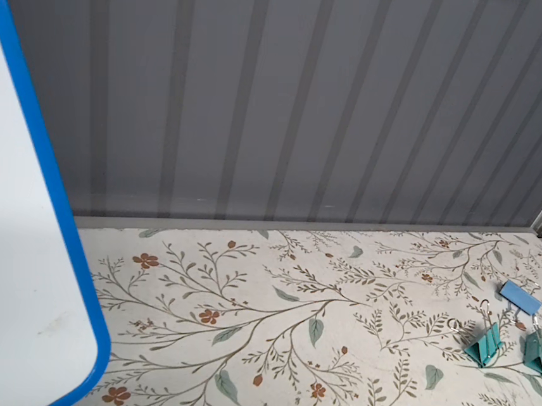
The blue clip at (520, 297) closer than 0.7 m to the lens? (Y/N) Y
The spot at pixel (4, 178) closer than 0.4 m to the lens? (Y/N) Y
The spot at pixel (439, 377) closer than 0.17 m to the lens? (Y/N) N
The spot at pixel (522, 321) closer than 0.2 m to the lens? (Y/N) N
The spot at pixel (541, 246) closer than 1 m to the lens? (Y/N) Y
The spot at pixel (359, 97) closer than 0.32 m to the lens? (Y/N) N
